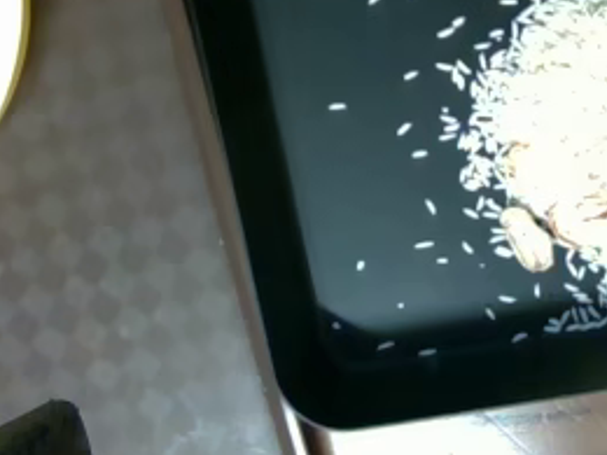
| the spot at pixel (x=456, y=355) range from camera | 11.8 in |
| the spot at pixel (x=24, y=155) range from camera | 12.9 in |
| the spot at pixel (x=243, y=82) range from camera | 11.5 in |
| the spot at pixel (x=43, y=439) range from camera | 3.7 in |
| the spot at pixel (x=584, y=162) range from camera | 10.8 in |
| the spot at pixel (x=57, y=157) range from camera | 12.7 in |
